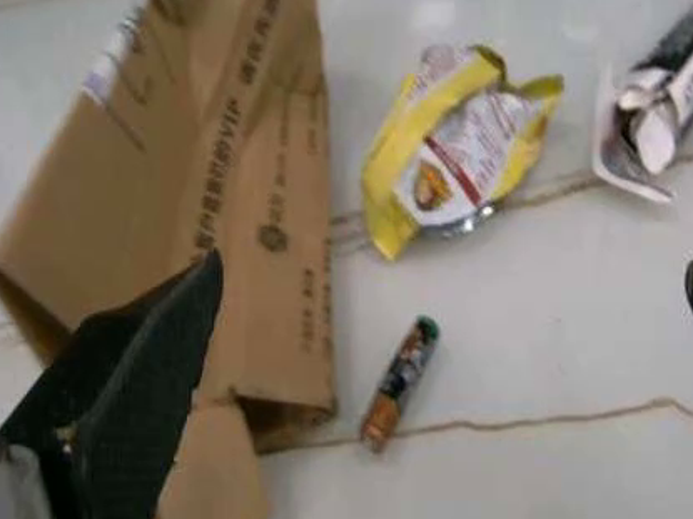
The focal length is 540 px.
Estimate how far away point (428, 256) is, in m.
0.23
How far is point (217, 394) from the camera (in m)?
0.18
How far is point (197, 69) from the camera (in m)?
0.24
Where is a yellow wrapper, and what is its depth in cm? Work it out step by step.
Location: (456, 149)
Opposite edges: (382, 122), (514, 187)
Span in pixels = sqrt((514 - 382)^2 + (187 - 122)^2) = 147 px
True span ≈ 6.1 cm
Distance from the camera = focal length * true span / span in pixels = 540 * 6.1 / 147 = 22.4 cm
